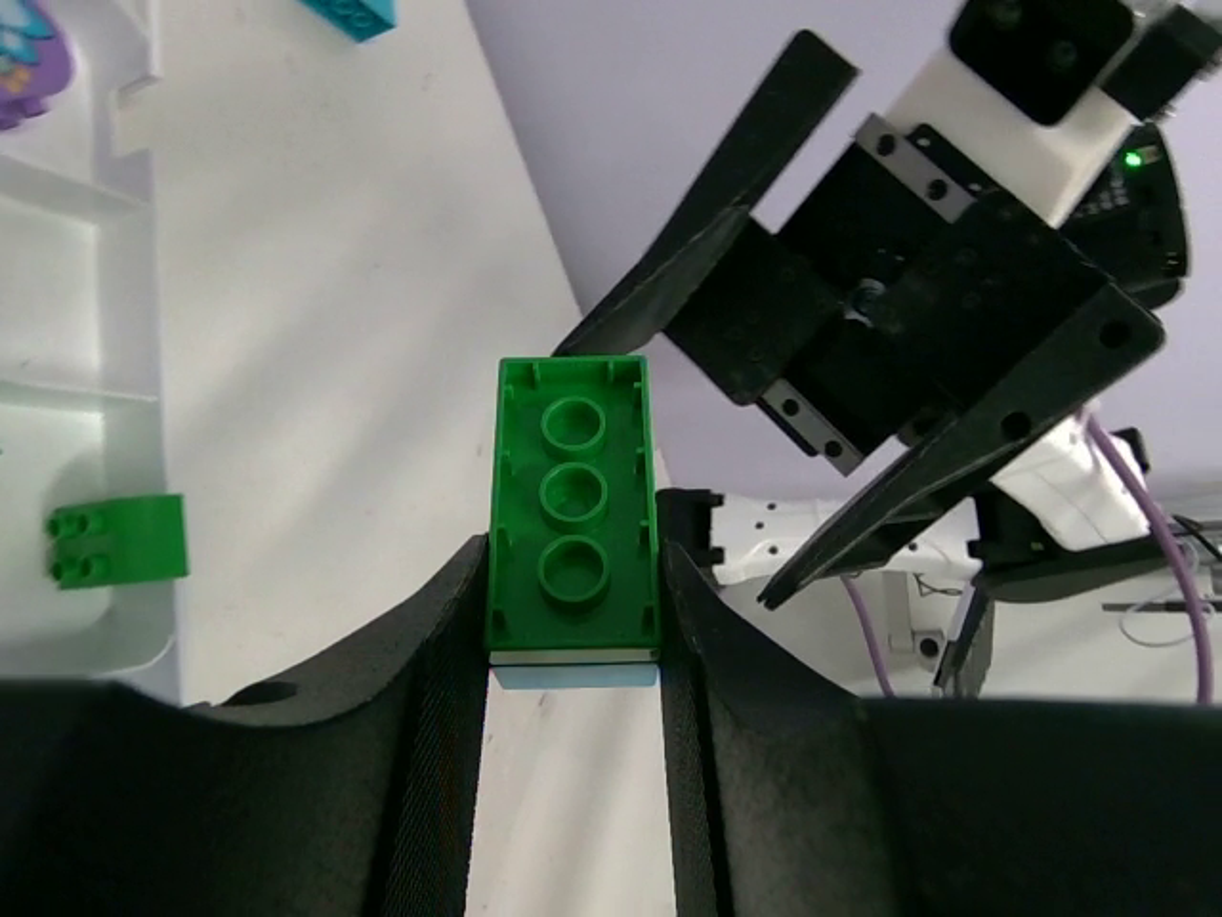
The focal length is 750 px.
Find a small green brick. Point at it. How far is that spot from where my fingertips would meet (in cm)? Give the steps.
Where the fingertips would meet: pixel (578, 552), depth ≈ 14.9 cm
Small green brick: pixel (111, 543), depth ≈ 27.0 cm
Ahead = object depth - fingertip depth = 27.0 - 14.9 = 12.1 cm
Right of the fingertips ≈ -17.5 cm
Down from the fingertips ≈ 1.2 cm
Total distance = sqrt(ahead^2 + right^2 + down^2) = sqrt(12.1^2 + (-17.5)^2 + 1.2^2) = 21.3 cm
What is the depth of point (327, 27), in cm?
46.9
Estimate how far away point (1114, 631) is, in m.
1.004
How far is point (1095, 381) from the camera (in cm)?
18.8
